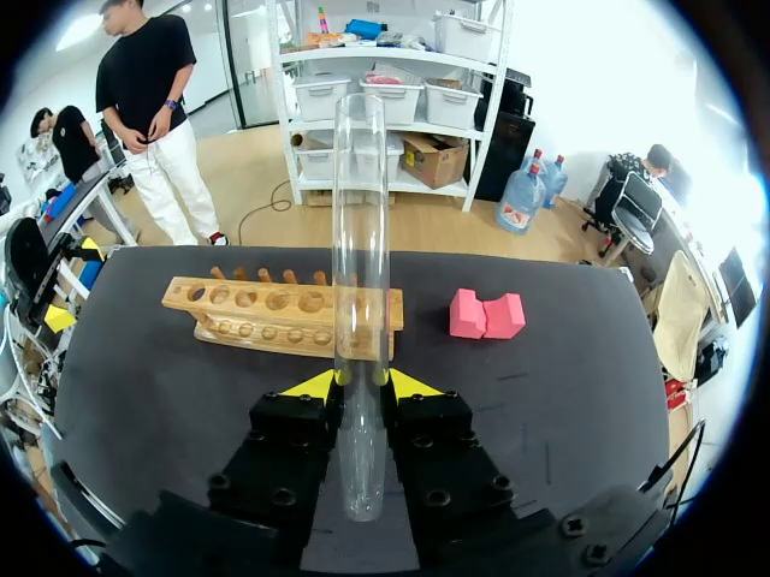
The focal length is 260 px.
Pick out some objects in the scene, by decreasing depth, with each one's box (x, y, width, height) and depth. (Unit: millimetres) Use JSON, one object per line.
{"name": "white storage shelf", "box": [297, 167, 171, 30], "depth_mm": 1503}
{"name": "blue water jug", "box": [543, 155, 25, 54], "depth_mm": 1455}
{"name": "white plastic bin", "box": [295, 131, 38, 49], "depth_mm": 1342}
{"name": "cardboard box", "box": [401, 133, 68, 56], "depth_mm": 1317}
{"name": "blue water jug", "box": [496, 162, 49, 72], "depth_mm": 1286}
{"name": "white storage shelf", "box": [289, 106, 195, 35], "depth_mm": 1137}
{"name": "white plastic bin", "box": [426, 83, 56, 46], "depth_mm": 1033}
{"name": "white plastic bin", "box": [294, 75, 57, 46], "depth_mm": 1021}
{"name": "white plastic bin", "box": [360, 81, 64, 44], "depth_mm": 1001}
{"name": "pink foam block", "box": [482, 293, 44, 46], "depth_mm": 259}
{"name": "pink foam block", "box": [450, 288, 36, 51], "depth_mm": 257}
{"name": "wooden test tube rack", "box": [162, 269, 241, 90], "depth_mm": 196}
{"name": "white plastic bin", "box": [354, 132, 50, 51], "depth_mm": 92}

